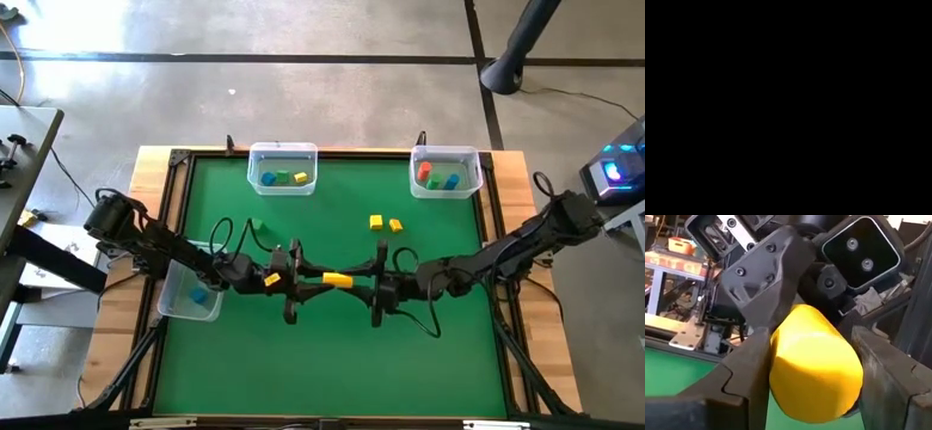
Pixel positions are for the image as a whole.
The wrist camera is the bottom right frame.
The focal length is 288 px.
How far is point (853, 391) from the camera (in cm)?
8.6
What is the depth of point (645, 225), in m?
4.530
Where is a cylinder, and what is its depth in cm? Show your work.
Position in the image: (814, 363)
Endpoints: (775, 401), (843, 338)
Apparent size = sqrt((843 - 775)^2 + (401 - 338)^2) = 93 px
True size: about 2.8 cm
Depth = focal length * true size / apparent size = 288 * 2.8 / 93 = 8.7 cm
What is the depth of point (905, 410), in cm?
6.3
